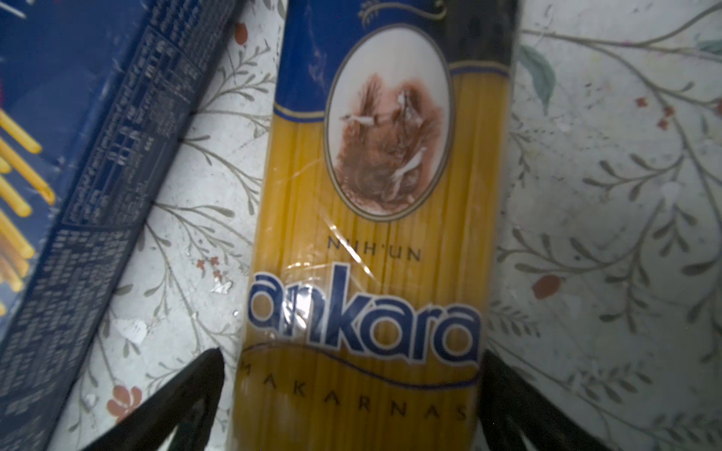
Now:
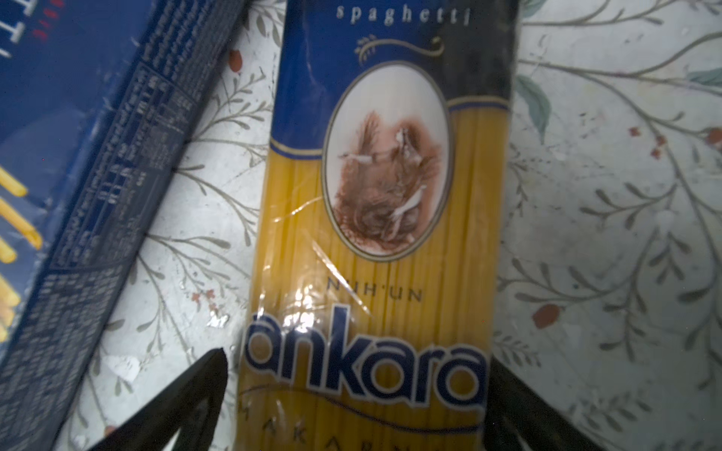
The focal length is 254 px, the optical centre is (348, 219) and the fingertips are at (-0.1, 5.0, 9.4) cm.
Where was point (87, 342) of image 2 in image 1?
[97, 303]
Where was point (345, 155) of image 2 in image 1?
[347, 116]
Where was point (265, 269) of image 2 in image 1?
[267, 231]
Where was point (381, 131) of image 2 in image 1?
[382, 93]
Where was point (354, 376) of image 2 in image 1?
[353, 333]
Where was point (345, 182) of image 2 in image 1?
[346, 143]
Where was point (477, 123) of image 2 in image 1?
[478, 87]
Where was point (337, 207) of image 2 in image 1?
[339, 167]
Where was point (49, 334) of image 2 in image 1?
[61, 289]
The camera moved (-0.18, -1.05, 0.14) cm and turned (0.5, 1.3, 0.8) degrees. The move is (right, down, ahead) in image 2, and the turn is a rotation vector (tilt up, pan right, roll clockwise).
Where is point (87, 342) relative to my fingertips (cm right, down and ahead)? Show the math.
Same point in image 1: (97, 303)
Lens distortion: small
Without the rotation = (97, 303) rotated by (-0.5, -1.3, -0.8) degrees = (86, 311)
Shift in y = 311 − 342 = -31 px
Pixels from centre = 311 − 219 = 92 px
Depth = (focal length × move down − pixels from centre × move ahead) ÷ shift = (254 × (-1.05) − 92 × 0.14) ÷ (-31) = (-266.7 − 12.88) ÷ (-31) = -279.58 ÷ (-31) = 9.0 cm
Right of the camera ≈ -9.3 cm
Down from the camera ≈ 4.1 cm
Offset = (right, down, depth) − fingertips = (-9.3, 4.1, 9.0) − (-0.1, 5.0, 9.4) = (-9.2, -0.9, -0.4) cm
Is that point where the fingertips would close? no
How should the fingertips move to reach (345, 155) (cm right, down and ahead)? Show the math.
Same point in image 1: (347, 116)
Lens distortion: small, but non-square pixels can throw off triangulation
Depth by eye ≈ 7.7 cm
Right of the camera = (x − centre x) × depth ÷ focal length = (345 − 348) × 7.7 ÷ 254 = -0.1 cm
Down from the camera = (y − centre y) × depth ÷ focal length = (155 − 219) × 7.7 ÷ 254 = -1.9 cm
Offset = (right, down, depth) − fingertips = (-0.1, -1.9, 7.7) − (-0.1, 5.0, 9.4) = (0.0, -6.9, -1.7) cm
Is that point where the fingertips would close? no
